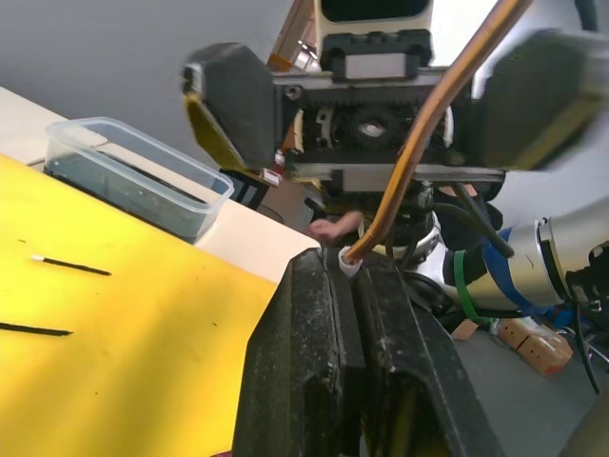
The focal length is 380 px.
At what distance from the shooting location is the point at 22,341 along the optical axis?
221 mm

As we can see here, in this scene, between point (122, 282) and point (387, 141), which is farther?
point (122, 282)

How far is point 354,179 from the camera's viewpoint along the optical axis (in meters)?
0.127

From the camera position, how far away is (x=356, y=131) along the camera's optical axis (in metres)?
0.129

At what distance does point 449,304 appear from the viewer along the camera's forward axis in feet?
1.013

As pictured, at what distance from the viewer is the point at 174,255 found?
37.4 cm

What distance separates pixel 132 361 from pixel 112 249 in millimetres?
126

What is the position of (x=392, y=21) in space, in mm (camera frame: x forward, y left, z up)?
(128, -30, 73)

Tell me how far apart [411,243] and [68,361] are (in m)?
0.225

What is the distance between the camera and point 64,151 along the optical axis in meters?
0.412

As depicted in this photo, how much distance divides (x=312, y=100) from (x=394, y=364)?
0.094 m

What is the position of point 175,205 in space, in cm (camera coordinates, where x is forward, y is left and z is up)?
(42.5, 14.8, 3.1)

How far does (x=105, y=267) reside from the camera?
31.3 centimetres

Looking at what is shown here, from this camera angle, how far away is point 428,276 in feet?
0.998

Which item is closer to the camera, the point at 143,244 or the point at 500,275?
the point at 500,275

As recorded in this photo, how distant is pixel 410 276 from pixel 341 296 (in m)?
0.244

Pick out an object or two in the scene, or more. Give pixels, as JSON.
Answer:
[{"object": "clear tub", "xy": [134, 175]}]

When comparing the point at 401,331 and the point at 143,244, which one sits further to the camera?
the point at 143,244
